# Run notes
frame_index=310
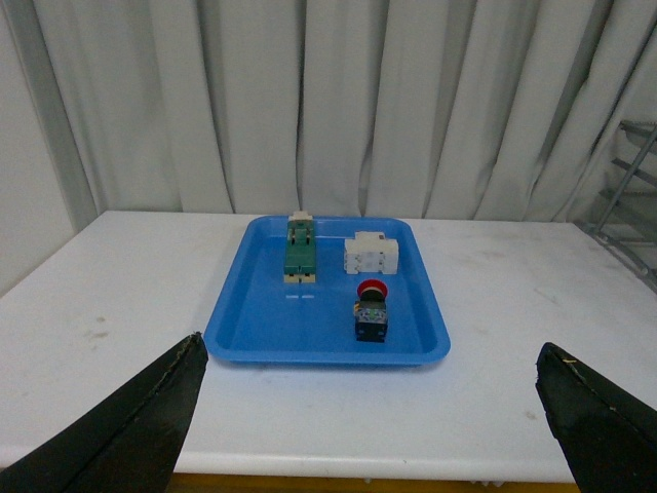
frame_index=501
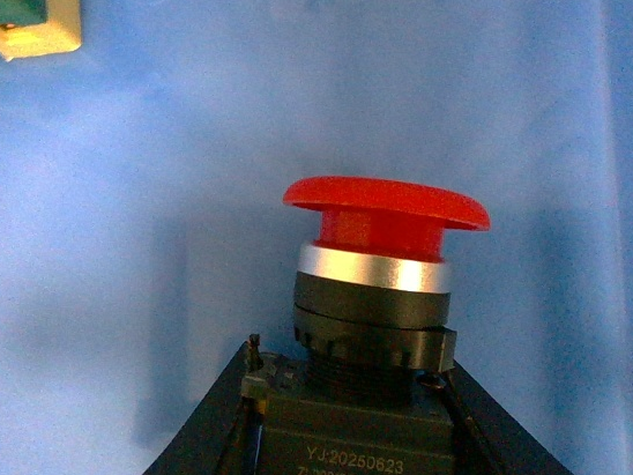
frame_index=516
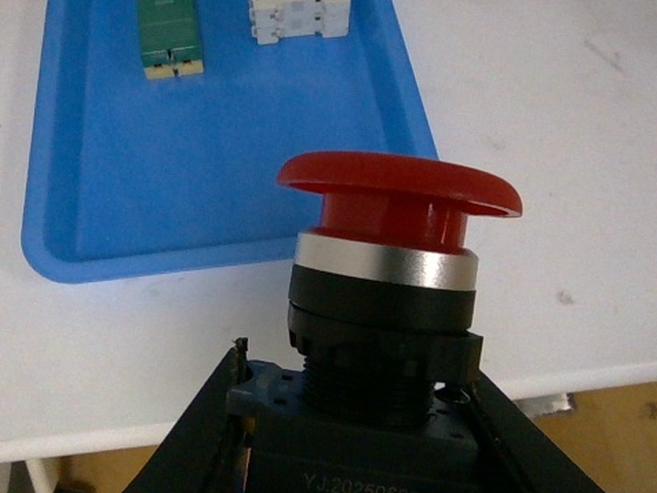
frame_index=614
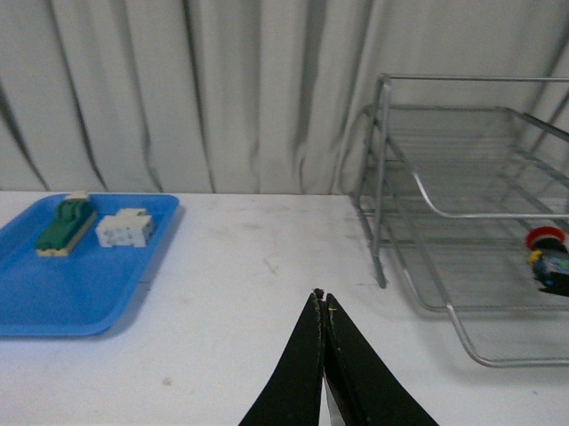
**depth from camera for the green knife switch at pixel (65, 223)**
58.1 centimetres

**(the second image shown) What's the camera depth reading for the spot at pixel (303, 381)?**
8.2 centimetres

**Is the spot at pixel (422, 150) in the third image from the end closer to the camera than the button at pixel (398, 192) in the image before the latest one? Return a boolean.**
false

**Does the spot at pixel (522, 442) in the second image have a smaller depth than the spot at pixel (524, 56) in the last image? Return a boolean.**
true

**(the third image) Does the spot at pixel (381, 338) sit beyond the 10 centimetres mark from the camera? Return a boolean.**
false

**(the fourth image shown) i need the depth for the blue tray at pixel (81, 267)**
52.8 centimetres

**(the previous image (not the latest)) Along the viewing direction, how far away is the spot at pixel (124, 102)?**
40.0 centimetres

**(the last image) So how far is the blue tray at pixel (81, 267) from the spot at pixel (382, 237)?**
47.8 centimetres

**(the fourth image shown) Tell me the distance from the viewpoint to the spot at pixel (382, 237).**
60.0 centimetres

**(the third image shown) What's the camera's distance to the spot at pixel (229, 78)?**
41.3 centimetres

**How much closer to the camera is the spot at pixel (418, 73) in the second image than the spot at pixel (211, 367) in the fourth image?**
27.0 centimetres

